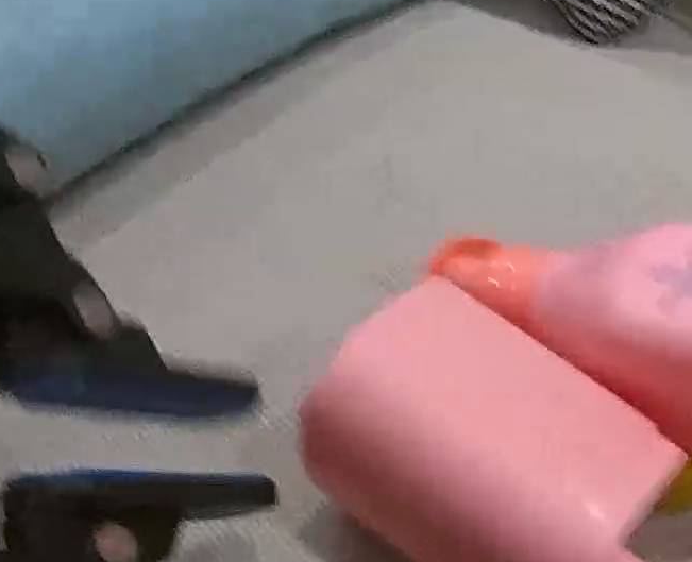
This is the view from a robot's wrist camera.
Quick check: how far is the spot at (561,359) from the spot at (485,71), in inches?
Going straight from the spot at (561,359) to the spot at (485,71) covers 7.2in.

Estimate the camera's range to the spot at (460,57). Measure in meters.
The camera is separated from the spot at (460,57) by 0.310m.

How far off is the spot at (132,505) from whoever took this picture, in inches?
The z-distance from the camera to the spot at (132,505) is 4.9in.

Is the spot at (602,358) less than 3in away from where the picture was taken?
No

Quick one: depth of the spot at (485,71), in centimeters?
Along the camera's viewing axis, the spot at (485,71) is 30.2cm out.

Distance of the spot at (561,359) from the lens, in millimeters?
In camera coordinates, the spot at (561,359) has a depth of 150mm.

